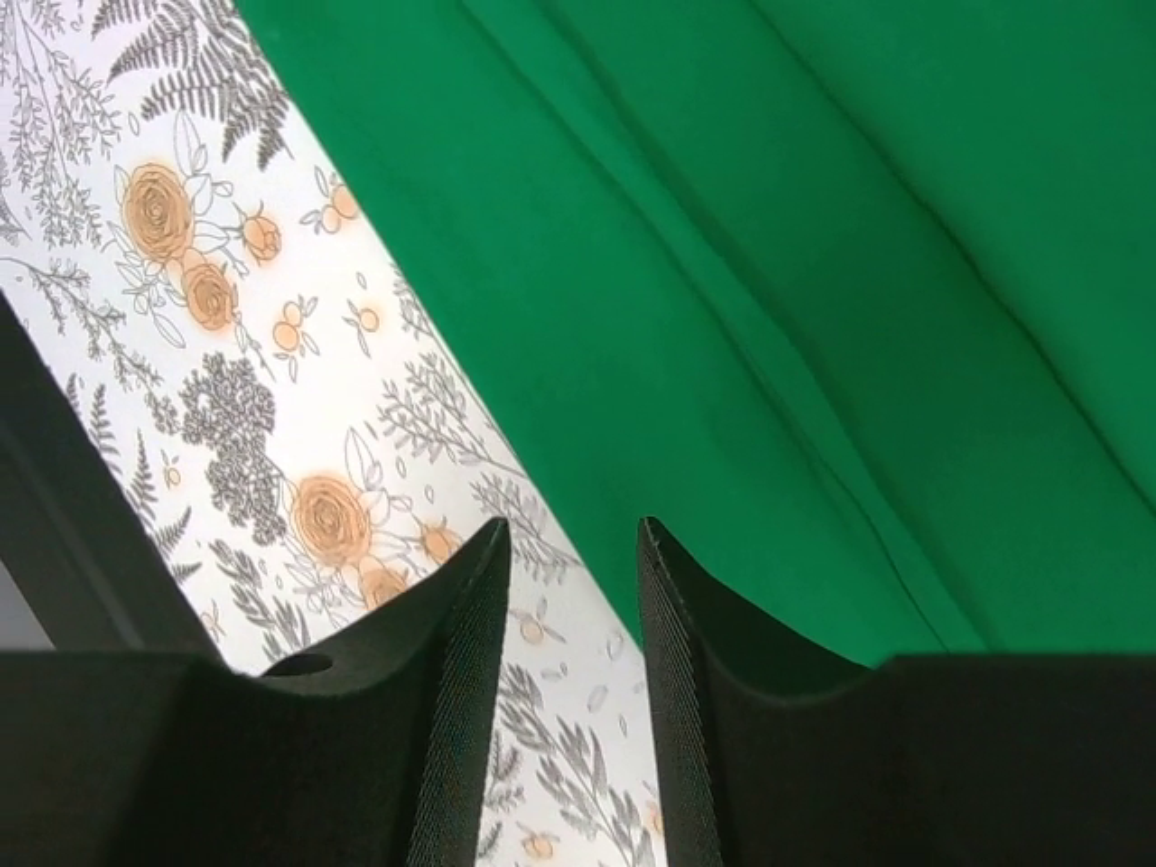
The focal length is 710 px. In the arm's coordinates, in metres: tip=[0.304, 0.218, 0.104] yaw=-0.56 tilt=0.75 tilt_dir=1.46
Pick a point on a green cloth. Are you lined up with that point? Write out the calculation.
Green cloth: at (784, 275)
Going straight down, the gripper lands at: (677, 447)
Offset right in the image ≈ 0.031 m
Offset up in the image ≈ 0.055 m
Image right, in the arm's axes = (cos(yaw), sin(yaw)) = (cos(-0.56), sin(-0.56)) = (0.847, -0.531)
Image up, in the arm's axes = (-sin(yaw), cos(yaw)) = (0.531, 0.847)
Move = offset right × image right + offset up × image up = 0.031 × (0.847, -0.531) + 0.055 × (0.531, 0.847) = (0.055, 0.030) m
New position = tip + move = (0.304, 0.218) + (0.055, 0.030) = (0.359, 0.248) m
Distance to move = √(0.055² + 0.030²) = 0.063 m
Lined up (within 0.02 m)? 0.063 ≥ 0.02, so no
